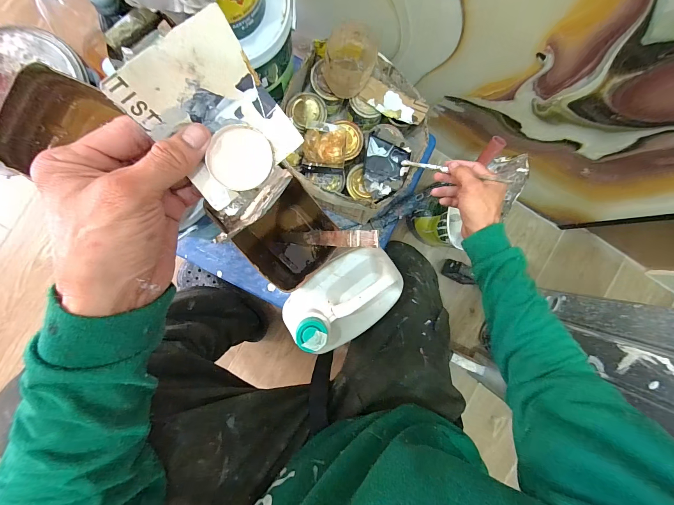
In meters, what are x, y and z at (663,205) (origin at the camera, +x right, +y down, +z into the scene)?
(0.610, -0.088, 0.537)

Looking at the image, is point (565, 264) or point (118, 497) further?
point (565, 264)

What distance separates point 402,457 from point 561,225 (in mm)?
745

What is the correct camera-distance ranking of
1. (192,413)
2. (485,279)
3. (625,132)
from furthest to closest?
1. (625,132)
2. (485,279)
3. (192,413)

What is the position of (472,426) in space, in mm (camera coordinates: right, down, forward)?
(344, 442, 730)

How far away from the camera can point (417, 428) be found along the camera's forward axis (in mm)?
358

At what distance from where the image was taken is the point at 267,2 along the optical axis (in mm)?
362

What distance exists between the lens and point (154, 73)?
15.7 centimetres

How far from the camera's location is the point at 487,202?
385mm

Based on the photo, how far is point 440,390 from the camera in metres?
0.49

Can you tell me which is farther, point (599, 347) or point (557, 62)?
point (599, 347)

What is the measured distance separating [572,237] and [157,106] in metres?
0.95

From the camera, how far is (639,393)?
1.297 feet

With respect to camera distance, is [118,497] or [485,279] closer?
[118,497]

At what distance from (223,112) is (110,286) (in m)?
0.12

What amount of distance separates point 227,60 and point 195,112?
0.118 feet

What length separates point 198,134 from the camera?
0.573 feet

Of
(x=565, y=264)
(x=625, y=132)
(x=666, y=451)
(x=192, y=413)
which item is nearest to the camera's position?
(x=666, y=451)

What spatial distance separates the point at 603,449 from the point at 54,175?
0.43 m

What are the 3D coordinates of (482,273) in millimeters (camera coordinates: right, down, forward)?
(200, 29, 393)

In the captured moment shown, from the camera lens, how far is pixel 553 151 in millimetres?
541

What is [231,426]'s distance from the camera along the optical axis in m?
0.35

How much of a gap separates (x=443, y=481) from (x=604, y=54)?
51.2cm
